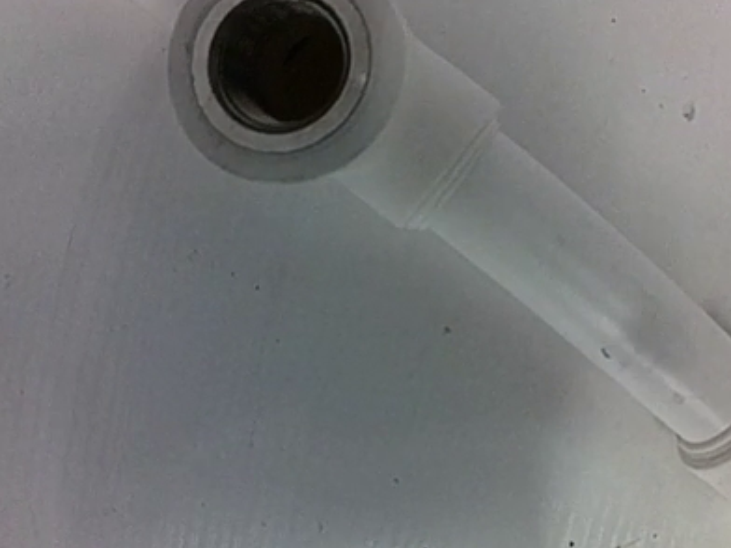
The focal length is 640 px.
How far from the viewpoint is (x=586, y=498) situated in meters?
0.15

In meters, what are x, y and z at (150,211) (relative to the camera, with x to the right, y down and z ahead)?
(-0.052, -0.015, 0.146)

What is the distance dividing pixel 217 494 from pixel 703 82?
168mm

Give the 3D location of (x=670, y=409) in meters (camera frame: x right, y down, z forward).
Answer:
(0.067, 0.029, 0.126)

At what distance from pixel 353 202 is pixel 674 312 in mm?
76

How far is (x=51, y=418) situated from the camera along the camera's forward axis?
0.14 meters

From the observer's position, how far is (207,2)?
0.09 meters

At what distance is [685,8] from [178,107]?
5.66 inches

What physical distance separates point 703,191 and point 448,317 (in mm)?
78

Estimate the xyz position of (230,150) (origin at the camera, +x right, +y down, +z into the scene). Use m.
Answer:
(-0.021, -0.019, 0.096)

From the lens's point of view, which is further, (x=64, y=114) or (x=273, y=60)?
(x=64, y=114)

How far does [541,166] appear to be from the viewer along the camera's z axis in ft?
0.46

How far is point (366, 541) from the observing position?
0.14m

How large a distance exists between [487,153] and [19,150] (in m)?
0.12

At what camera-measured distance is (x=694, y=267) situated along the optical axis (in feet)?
0.49

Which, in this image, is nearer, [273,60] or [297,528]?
[273,60]

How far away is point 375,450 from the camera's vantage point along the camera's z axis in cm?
14.5

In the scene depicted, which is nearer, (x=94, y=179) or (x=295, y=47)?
(x=295, y=47)

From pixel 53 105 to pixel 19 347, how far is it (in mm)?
62

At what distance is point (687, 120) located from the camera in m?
0.15

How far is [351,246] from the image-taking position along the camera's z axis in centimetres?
14.8
